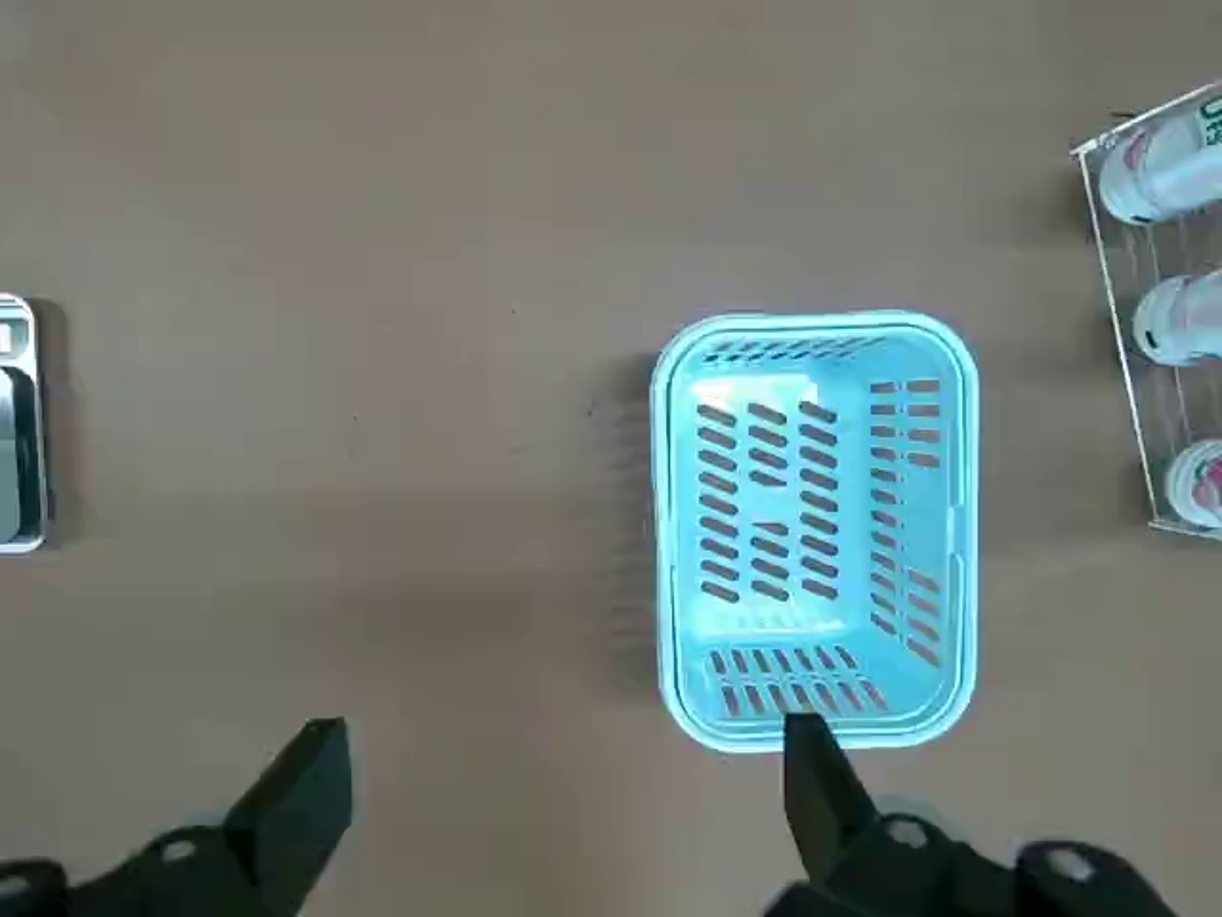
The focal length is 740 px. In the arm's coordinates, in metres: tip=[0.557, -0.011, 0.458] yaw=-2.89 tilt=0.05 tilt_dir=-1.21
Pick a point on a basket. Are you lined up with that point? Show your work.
Basket: at (669, 533)
Spot straight below the gripper: (608, 493)
Offset right in the picture ≈ 0.040 m
Offset up in the picture ≈ -0.010 m
Picture right, in the arm's axes = (cos(yaw), sin(yaw)) = (cos(-2.89), sin(-2.89)) = (-0.969, -0.249)
Picture up, in the arm's axes = (-sin(yaw), cos(yaw)) = (0.249, -0.969)
Move = offset right × picture right + offset up × picture up = 0.040 × (-0.969, -0.249) + (-0.010) × (0.249, -0.969) = (-0.041, 0.000) m
New position = tip + move = (0.557, -0.011) + (-0.041, 0.000) = (0.516, -0.011) m
Length of the move = √((-0.041)² + 0.000²) = 0.041 m
Lined up (within 0.02 m)? 0.041 ≥ 0.02, so no
